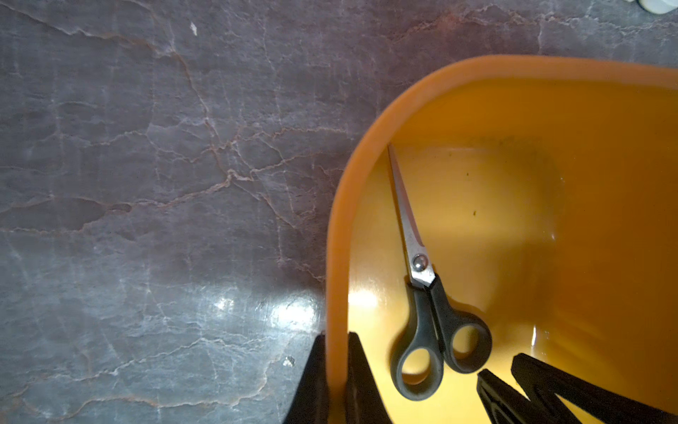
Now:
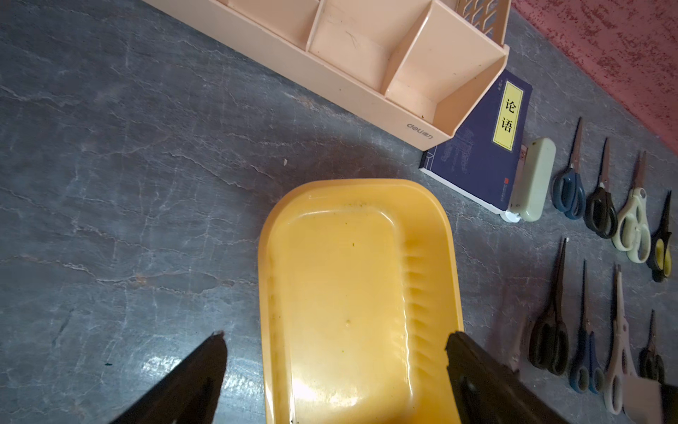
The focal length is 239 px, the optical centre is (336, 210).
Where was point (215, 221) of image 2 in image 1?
[67, 107]
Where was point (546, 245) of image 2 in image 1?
out of view
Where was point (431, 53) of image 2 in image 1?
out of view
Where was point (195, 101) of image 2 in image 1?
out of view
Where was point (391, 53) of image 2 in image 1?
out of view
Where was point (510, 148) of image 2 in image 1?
out of view
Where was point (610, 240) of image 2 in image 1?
out of view
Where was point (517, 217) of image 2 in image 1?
out of view
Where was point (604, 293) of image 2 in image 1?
out of view
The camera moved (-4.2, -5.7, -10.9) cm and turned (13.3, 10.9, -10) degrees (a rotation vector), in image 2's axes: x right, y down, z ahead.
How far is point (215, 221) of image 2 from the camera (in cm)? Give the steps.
Match in image 1: (67, 107)
Lens distortion: small
Corrected for the turn = (67, 107) rotated by (-13.3, -10.9, 10) degrees = (-1, 95)
Shift in x = -1 - 215 = -216 px
Pixels from centre = -1 - 336 = -337 px
Depth = (focal length * move right - pixels from centre * move ahead) / shift = (239 * (-4.2) - (-337) * (-10.9)) / (-216) = (-1003.8 - 3673.3) / (-216) = -4677.1 / (-216) = 21.7 cm
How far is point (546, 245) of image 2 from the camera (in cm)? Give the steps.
Match in image 1: out of view, so can't triangulate
Estimated depth ≈ 34.8 cm
